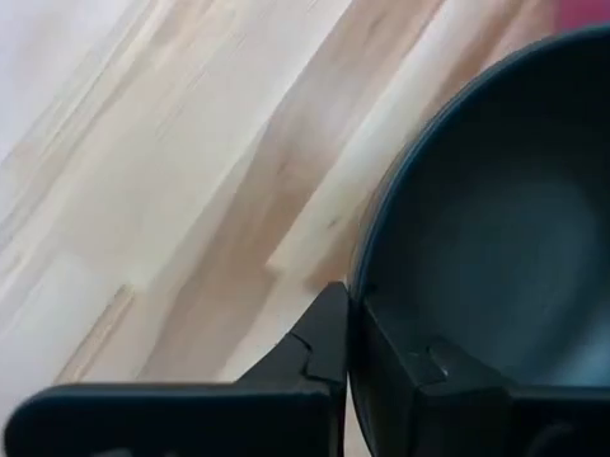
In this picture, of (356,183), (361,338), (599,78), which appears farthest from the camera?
(356,183)

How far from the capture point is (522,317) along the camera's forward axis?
0.13m

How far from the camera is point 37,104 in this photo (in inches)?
7.88

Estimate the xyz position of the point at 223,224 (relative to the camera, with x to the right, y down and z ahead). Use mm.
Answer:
(-43, -2, 222)

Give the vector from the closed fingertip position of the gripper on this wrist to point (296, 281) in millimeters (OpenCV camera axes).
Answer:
(-19, 10, 123)

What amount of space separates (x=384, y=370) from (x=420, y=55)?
22.5cm

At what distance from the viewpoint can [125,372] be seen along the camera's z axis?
8.34 inches

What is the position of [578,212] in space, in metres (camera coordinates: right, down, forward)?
(0.090, -0.005, 0.131)

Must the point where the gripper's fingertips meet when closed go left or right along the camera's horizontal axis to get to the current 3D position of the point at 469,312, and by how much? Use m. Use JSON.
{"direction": "right", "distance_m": 0.038}

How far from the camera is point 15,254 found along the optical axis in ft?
0.66

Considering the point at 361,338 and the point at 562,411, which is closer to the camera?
the point at 562,411

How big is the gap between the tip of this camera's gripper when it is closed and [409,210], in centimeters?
3.1

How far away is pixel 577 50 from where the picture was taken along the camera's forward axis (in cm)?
10.3

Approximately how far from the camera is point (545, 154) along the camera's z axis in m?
0.12

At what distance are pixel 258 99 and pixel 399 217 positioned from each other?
13.8 centimetres

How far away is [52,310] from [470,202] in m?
0.20

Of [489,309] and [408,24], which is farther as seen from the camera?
[408,24]

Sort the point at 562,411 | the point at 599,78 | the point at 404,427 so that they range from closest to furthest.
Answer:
the point at 562,411
the point at 404,427
the point at 599,78

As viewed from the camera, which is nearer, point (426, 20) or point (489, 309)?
point (489, 309)

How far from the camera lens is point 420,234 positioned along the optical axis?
0.392ft

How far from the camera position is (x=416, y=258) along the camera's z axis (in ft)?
0.39

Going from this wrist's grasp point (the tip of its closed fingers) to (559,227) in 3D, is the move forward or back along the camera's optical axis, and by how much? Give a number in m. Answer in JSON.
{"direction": "forward", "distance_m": 0.022}

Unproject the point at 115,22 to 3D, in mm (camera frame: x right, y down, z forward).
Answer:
(-94, -103, 207)

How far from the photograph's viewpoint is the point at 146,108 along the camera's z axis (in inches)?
8.33

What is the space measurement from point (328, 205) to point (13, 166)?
0.16 metres

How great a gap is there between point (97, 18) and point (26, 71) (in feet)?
0.14

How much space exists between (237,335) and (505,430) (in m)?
0.20
